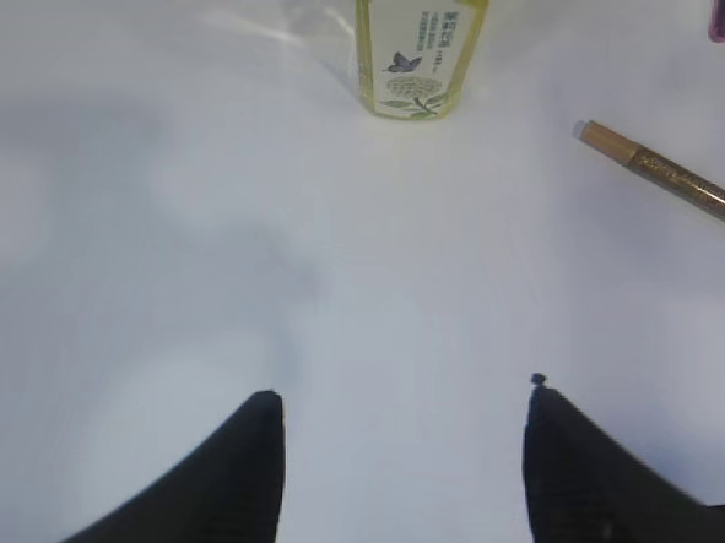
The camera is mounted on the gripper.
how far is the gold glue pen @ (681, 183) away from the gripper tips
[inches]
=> About 11.9 inches.
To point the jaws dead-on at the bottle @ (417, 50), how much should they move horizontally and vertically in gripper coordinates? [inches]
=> 0.3 inches right and 2.7 inches up.
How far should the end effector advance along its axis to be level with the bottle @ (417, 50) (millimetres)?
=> 200 millimetres.
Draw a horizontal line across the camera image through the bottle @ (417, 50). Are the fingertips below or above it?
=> Below.
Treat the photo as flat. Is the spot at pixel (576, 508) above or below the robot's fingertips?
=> Below.
